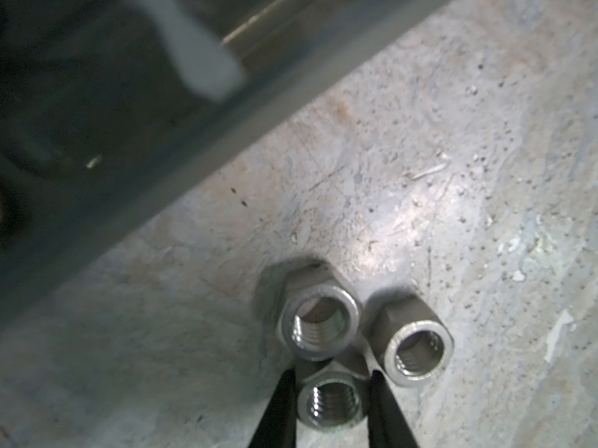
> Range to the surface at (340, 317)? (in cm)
8.5 cm from the camera.
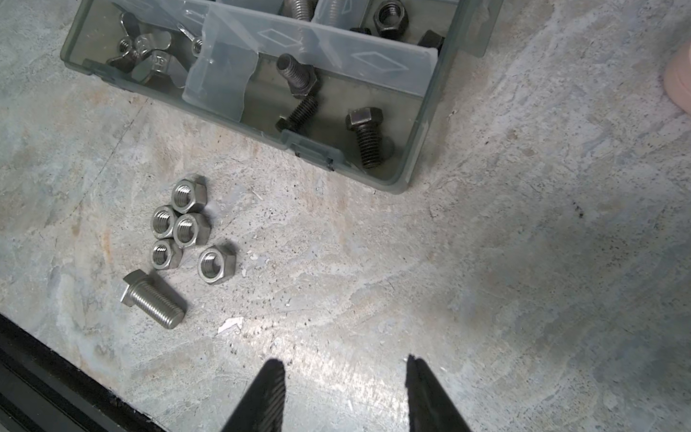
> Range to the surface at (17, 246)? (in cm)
31.8 cm from the camera.
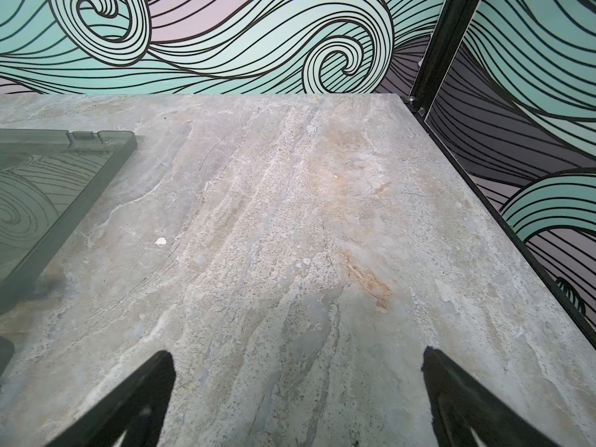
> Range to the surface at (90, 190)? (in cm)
23.5 cm from the camera.
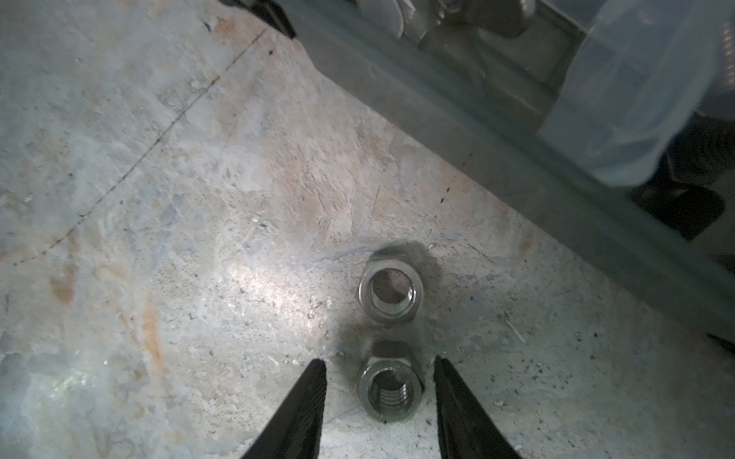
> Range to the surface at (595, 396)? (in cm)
10.4 cm from the camera.
